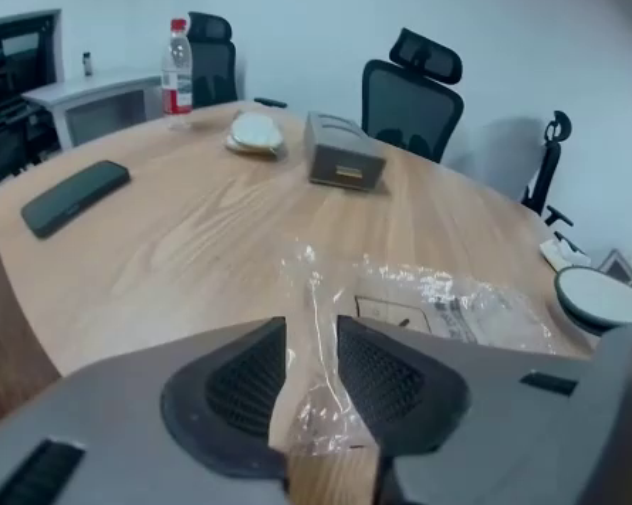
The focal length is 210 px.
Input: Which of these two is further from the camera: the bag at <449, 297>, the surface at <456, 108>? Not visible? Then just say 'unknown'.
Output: The surface at <456, 108> is the farther one.
